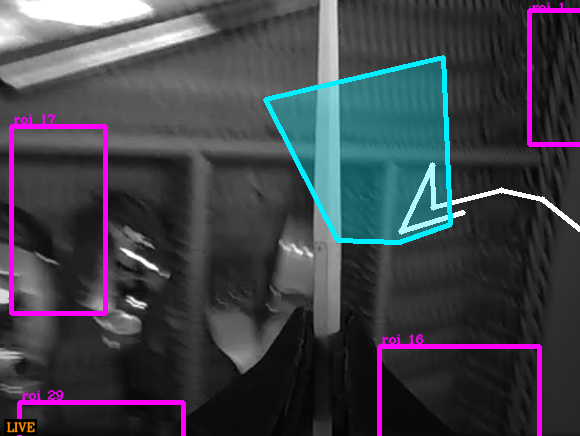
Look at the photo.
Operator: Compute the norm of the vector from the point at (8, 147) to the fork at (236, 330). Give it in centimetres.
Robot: 13.9 cm
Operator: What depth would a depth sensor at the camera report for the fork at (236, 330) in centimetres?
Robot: 30.0 cm
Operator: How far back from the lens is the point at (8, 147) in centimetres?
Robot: 20.4 cm
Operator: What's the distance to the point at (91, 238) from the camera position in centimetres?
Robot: 25.4 cm
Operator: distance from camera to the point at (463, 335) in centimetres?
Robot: 35.9 cm
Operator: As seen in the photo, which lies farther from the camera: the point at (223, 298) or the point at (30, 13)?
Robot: the point at (223, 298)
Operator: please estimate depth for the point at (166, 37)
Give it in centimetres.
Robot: 26.2 cm
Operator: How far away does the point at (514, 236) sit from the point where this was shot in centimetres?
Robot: 31.9 cm
